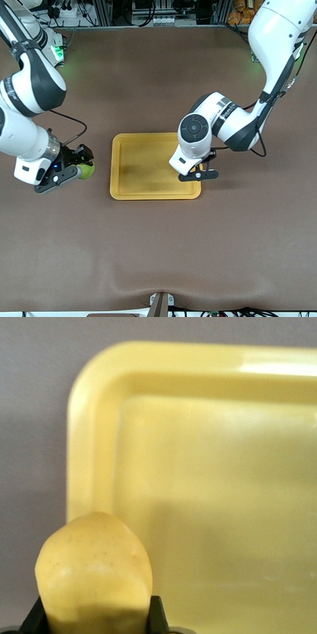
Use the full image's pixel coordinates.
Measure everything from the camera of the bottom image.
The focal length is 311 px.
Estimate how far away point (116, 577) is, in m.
0.12
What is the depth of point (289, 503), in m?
0.20
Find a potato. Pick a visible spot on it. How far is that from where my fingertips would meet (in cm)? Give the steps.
Where the fingertips would meet: pixel (99, 625), depth: about 16.4 cm
Potato: pixel (93, 593), depth: about 12.4 cm
Forward = object depth - fingertip depth = 12.4 - 16.4 = -4.0 cm
Right of the fingertips: about 0.0 cm
Down from the fingertips: about -2.8 cm
Total distance = sqrt(forward^2 + right^2 + down^2) = sqrt((-4.0)^2 + 0.0^2 + (-2.8)^2) = 4.9 cm
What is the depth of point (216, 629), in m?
0.23
